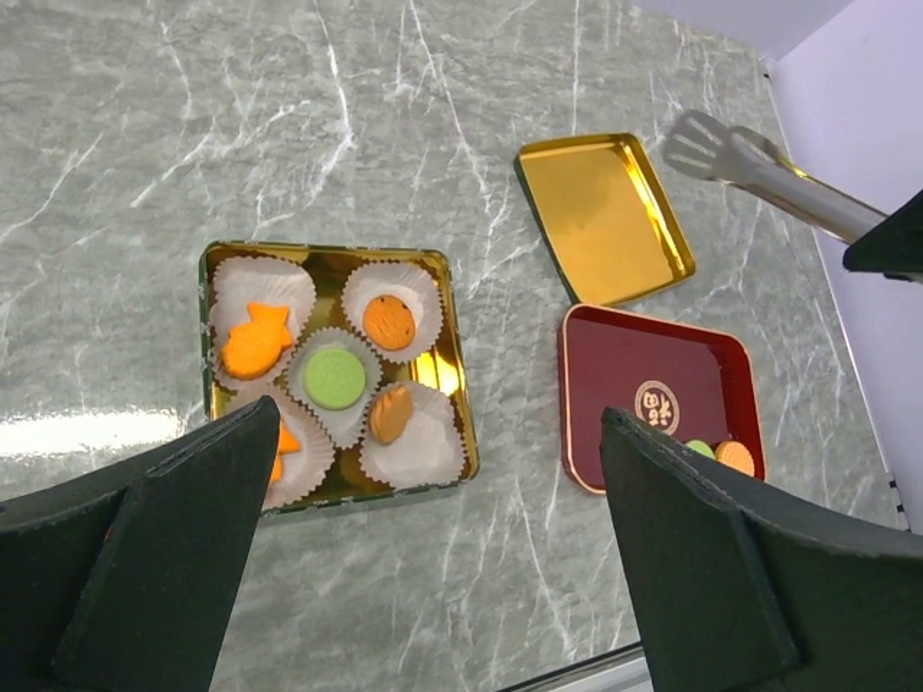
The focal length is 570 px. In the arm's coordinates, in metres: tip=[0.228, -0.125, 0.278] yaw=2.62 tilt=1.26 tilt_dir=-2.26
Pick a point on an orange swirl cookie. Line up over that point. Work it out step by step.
Orange swirl cookie: pixel (390, 323)
Going straight down, the gripper lands at: (279, 489)
Offset right in the picture: about 0.068 m
Offset up in the picture: about 0.127 m
Picture right, in the arm's axes = (cos(yaw), sin(yaw)) = (cos(2.62), sin(2.62)) = (-0.867, 0.498)
Picture up, in the arm's axes = (-sin(yaw), cos(yaw)) = (-0.498, -0.867)
Move = offset right * picture right + offset up * picture up = 0.068 * (-0.867, 0.498) + 0.127 * (-0.498, -0.867) = (-0.122, -0.076) m
New position = tip + move = (0.228, -0.125) + (-0.122, -0.076) = (0.106, -0.201) m
Length of the move = sqrt((-0.122)^2 + (-0.076)^2) = 0.144 m
Already lined up (within 0.02 m)? 0.144 >= 0.02, so no
